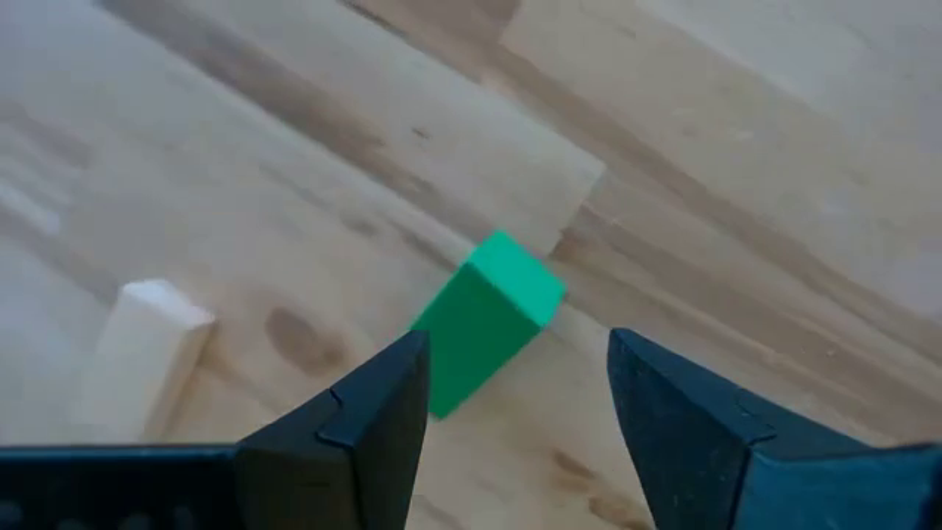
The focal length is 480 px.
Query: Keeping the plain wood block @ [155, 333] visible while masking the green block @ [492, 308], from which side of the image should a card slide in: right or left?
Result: Right.
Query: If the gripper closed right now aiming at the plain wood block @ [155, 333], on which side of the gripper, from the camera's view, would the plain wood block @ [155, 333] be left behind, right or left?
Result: Left.
